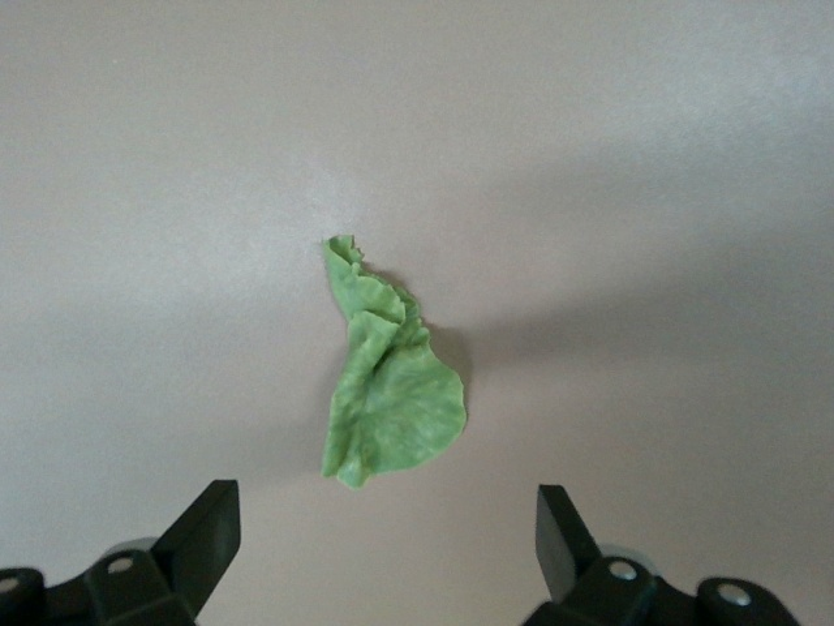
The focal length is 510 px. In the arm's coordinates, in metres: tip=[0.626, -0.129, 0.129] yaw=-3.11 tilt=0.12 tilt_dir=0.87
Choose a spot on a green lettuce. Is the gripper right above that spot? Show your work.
Green lettuce: pixel (398, 414)
Going straight down, the gripper lands at: (420, 389)
Error right in the image ~ -0.014 m
Error up in the image ~ -0.017 m
Image right, in the arm's axes = (cos(yaw), sin(yaw)) = (cos(-3.11), sin(-3.11)) = (-1.000, -0.032)
Image up, in the arm's axes = (-sin(yaw), cos(yaw)) = (0.032, -1.000)
Move = error right * image right + error up * image up = -0.014 * (-1.000, -0.032) + (-0.017) * (0.032, -1.000) = (0.013, 0.017) m
New position = tip + move = (0.626, -0.129) + (0.013, 0.017) = (0.639, -0.112) m
Distance to move = sqrt(0.013**2 + 0.017**2) = 0.021 m
Lined up (within 0.02 m)? 0.021 >= 0.02, so no
